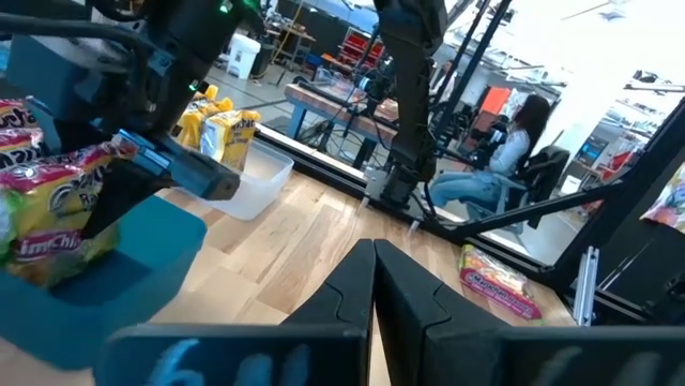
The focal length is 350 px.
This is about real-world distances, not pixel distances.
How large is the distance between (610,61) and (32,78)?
604.9 cm

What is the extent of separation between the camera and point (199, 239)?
291 mm

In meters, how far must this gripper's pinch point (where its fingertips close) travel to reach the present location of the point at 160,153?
0.20

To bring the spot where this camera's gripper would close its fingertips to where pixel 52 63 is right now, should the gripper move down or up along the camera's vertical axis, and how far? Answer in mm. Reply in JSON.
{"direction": "up", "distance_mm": 90}

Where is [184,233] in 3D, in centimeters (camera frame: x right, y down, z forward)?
(-14.1, 3.3, 30.4)

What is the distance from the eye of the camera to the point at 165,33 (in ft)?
0.77

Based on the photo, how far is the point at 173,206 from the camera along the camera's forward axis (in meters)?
0.30

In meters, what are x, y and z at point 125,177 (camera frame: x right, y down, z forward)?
(-0.156, -0.013, 0.245)

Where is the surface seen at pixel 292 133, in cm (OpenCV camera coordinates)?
(-27.2, -32.5, 180.9)

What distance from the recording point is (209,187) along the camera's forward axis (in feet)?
0.78

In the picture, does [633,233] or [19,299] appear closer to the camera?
[19,299]

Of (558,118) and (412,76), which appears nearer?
(412,76)

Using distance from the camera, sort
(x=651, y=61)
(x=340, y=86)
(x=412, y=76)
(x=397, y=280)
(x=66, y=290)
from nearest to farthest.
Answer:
(x=397, y=280), (x=66, y=290), (x=412, y=76), (x=340, y=86), (x=651, y=61)

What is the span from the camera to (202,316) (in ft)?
0.97

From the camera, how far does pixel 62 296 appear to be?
0.844ft

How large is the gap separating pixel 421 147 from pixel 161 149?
1.507ft

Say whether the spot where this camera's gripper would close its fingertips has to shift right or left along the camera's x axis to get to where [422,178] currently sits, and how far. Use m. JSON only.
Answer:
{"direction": "right", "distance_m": 0.136}

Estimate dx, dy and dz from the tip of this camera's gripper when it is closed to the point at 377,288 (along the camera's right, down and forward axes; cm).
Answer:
(-0.2, 0.4, -2.4)

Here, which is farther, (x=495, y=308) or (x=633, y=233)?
(x=633, y=233)

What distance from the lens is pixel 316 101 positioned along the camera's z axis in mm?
1711

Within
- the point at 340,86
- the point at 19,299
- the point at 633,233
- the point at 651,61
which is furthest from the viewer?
the point at 651,61

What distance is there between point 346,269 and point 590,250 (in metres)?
0.73

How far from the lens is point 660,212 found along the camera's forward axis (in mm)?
2886

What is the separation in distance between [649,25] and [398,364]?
6.20 meters

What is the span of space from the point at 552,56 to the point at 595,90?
0.76 meters

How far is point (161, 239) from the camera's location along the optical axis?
310mm

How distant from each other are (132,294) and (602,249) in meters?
0.76
